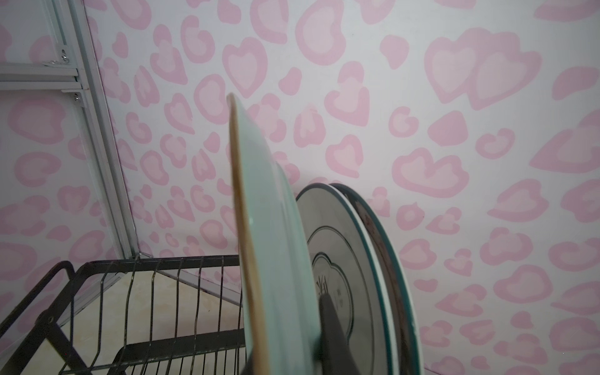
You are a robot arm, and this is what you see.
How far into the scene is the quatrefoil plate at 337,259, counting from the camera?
16.9 centimeters.
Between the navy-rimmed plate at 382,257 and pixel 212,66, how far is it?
35.4 centimeters.
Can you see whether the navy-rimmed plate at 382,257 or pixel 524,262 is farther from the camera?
Pixel 524,262.
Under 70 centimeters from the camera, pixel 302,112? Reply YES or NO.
YES.
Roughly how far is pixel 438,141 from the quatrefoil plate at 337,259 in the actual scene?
23.3 centimeters.
